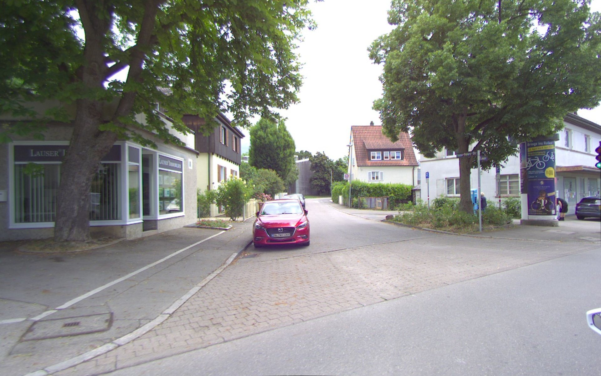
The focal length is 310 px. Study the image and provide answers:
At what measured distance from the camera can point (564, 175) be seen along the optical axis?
21.3 meters

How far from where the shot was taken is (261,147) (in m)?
39.3

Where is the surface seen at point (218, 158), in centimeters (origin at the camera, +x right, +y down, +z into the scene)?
(-641, -233, 2333)

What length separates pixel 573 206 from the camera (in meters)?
18.9

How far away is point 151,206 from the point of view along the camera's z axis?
36.4 ft

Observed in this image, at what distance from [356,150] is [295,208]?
3323 centimetres

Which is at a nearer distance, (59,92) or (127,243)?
(59,92)

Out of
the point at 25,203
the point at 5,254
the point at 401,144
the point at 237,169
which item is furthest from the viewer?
the point at 401,144

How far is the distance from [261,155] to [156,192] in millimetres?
28777

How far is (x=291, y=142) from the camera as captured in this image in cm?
4227

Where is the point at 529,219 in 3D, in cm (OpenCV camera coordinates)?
(1076, 132, 1461)

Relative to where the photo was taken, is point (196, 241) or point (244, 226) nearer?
point (196, 241)

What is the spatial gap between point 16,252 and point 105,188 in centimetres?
352

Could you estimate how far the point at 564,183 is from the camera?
21377 millimetres

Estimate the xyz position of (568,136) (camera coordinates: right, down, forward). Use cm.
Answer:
(1896, -366, 2199)

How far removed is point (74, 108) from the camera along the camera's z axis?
30.0 feet

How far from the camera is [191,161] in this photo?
49.0ft

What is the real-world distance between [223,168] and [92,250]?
17.6 meters

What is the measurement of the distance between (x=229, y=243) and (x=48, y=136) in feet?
19.7

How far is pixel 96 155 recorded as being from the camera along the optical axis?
26.5 ft

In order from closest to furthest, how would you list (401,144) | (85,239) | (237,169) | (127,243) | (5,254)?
(5,254), (85,239), (127,243), (237,169), (401,144)

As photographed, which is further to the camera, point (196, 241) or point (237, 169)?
point (237, 169)

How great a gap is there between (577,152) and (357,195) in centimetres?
1710
